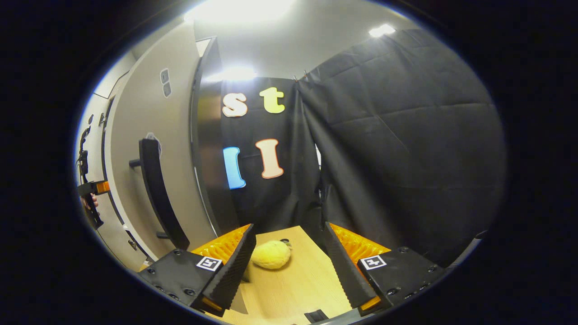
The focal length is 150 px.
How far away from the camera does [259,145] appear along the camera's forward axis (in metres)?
1.007

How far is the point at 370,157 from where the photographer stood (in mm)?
588

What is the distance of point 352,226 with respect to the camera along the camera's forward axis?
2.300 ft

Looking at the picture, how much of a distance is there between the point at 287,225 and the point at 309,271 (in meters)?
0.605

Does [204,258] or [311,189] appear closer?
[204,258]

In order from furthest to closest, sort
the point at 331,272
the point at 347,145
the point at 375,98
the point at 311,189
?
the point at 311,189
the point at 347,145
the point at 375,98
the point at 331,272

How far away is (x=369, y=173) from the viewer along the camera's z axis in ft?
2.015

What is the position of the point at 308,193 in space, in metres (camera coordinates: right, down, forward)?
(0.135, 0.226, 1.005)

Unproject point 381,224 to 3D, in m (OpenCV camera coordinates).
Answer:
(0.442, 0.319, 0.536)

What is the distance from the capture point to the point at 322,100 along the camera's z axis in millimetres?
874

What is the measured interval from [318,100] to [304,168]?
561 mm

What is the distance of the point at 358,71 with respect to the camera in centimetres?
55.5

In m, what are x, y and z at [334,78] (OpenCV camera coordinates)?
(0.288, -0.625, 0.725)

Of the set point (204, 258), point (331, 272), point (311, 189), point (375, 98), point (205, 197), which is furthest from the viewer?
point (311, 189)

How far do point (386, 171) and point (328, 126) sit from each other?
480 millimetres

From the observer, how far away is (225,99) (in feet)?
2.944

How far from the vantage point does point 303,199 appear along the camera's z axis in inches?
40.53

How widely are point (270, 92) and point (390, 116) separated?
97.6cm

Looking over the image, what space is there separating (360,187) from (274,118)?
2.713ft

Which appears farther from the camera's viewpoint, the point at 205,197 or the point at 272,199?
the point at 272,199

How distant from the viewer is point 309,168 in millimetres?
1015

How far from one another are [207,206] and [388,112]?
743mm

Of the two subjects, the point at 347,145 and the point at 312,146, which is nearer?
the point at 347,145
